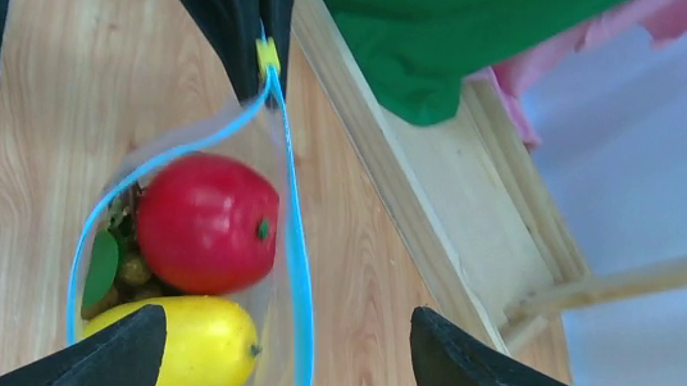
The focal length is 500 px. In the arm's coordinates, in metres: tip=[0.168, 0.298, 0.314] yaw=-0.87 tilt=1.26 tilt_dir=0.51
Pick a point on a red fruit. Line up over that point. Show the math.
Red fruit: at (206, 212)
Where the gripper would land: (173, 363)
Gap right in the picture: about 0.004 m
Gap up in the picture: about 0.073 m
Picture right, in the arm's axes = (cos(yaw), sin(yaw)) = (cos(-0.87), sin(-0.87)) = (0.645, -0.764)
Picture up, in the arm's axes = (-sin(yaw), cos(yaw)) = (0.764, 0.645)
Move = gap right * picture right + gap up * picture up = 0.004 * (0.645, -0.764) + 0.073 * (0.764, 0.645) = (0.058, 0.044) m
New position = tip + move = (0.168, 0.298) + (0.058, 0.044) = (0.226, 0.342) m
Length of the move = sqrt(0.058^2 + 0.044^2) = 0.073 m
Lined up already (within 0.02 m)? 0.073 >= 0.02, so no
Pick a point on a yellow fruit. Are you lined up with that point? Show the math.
Yellow fruit: at (210, 348)
Where the gripper would land: (173, 363)
Gap right in the picture: about 0.017 m
Gap up in the picture: about 0.008 m
Picture right, in the arm's axes = (cos(yaw), sin(yaw)) = (cos(-0.87), sin(-0.87)) = (0.645, -0.764)
Picture up, in the arm's axes = (-sin(yaw), cos(yaw)) = (0.764, 0.645)
Move = gap right * picture right + gap up * picture up = 0.017 * (0.645, -0.764) + 0.008 * (0.764, 0.645) = (0.017, -0.008) m
New position = tip + move = (0.168, 0.298) + (0.017, -0.008) = (0.185, 0.290) m
Length of the move = sqrt(0.017^2 + (-0.008)^2) = 0.019 m
Lined up (within 0.02 m)? 0.019 < 0.02, so yes
